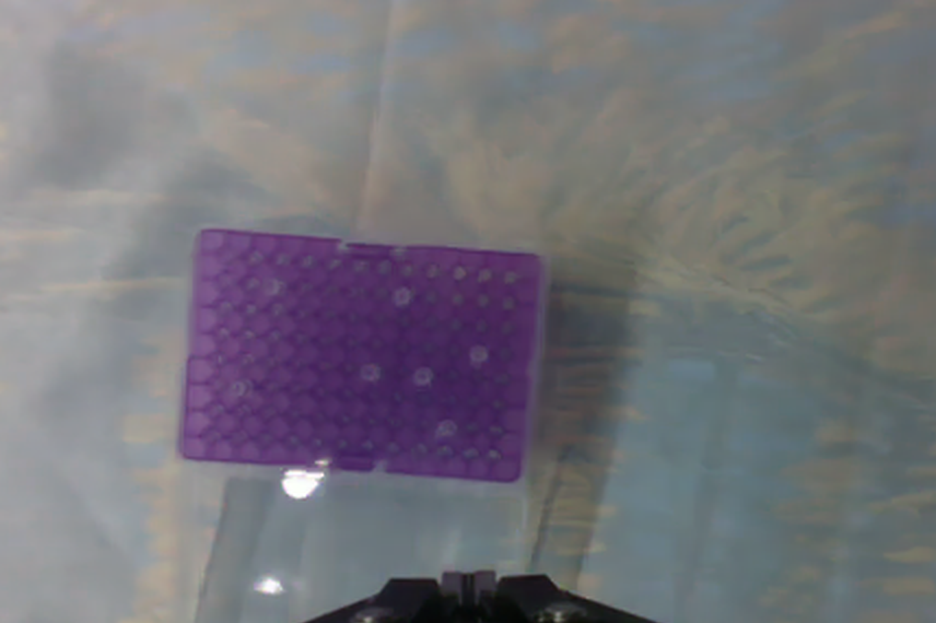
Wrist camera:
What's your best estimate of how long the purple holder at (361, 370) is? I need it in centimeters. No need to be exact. Roughly 12 centimeters
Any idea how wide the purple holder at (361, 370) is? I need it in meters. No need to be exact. Roughly 0.08 meters
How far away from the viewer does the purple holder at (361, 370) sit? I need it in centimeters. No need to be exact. Roughly 34 centimeters
